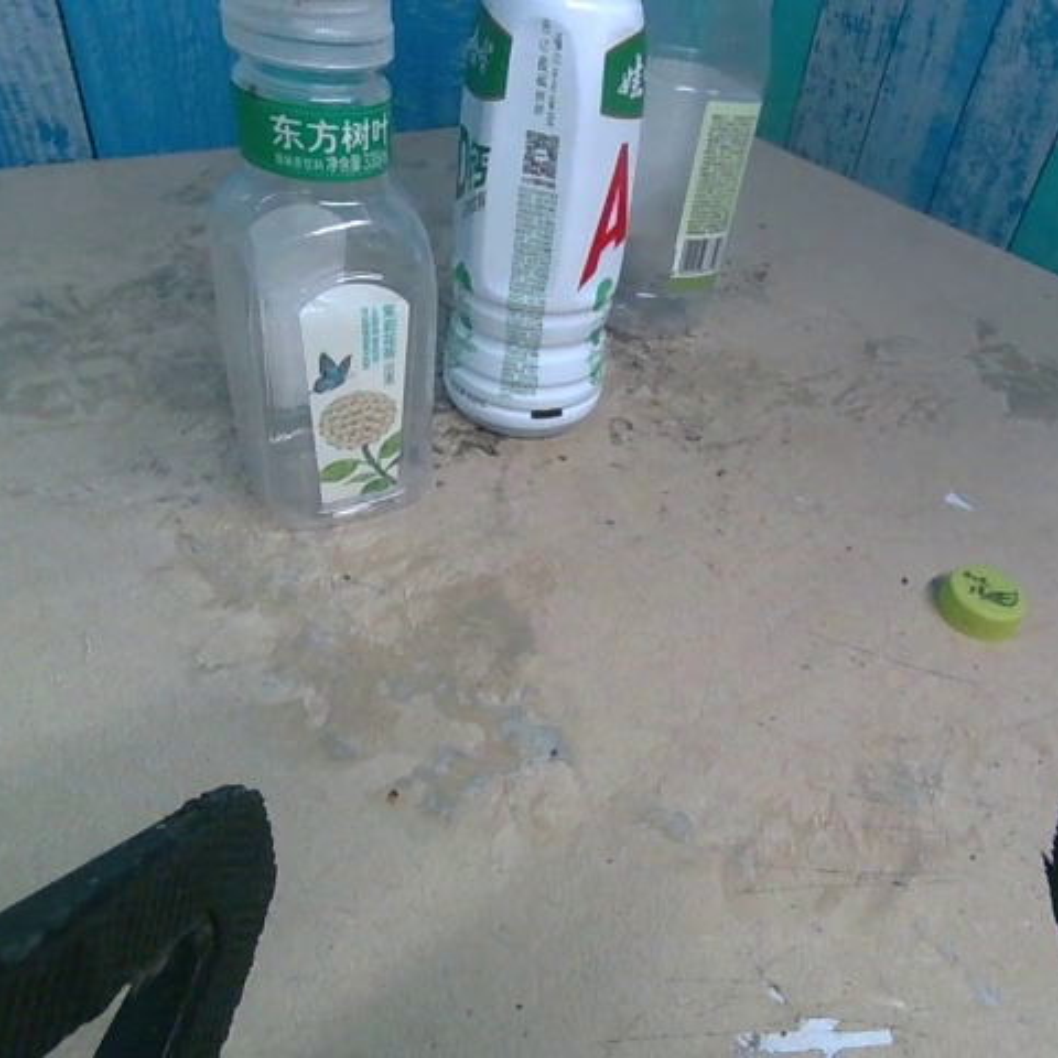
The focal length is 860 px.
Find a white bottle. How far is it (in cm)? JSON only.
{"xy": [554, 76], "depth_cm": 26.6}
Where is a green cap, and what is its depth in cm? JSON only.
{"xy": [981, 600], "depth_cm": 31.1}
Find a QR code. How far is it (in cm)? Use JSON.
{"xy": [541, 148], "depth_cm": 27.9}
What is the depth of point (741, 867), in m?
0.23
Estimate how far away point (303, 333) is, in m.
0.24
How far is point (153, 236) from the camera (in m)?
0.42
